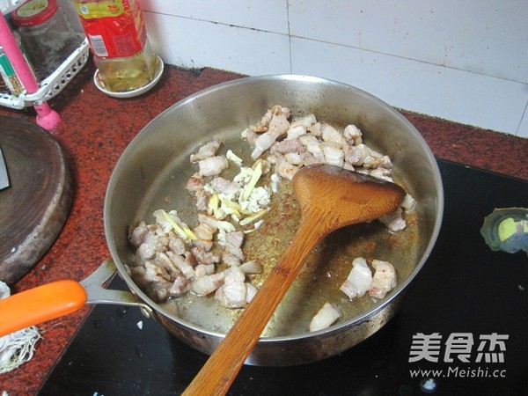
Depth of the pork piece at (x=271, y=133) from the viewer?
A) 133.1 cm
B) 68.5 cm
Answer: B
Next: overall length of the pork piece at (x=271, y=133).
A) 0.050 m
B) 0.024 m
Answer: A
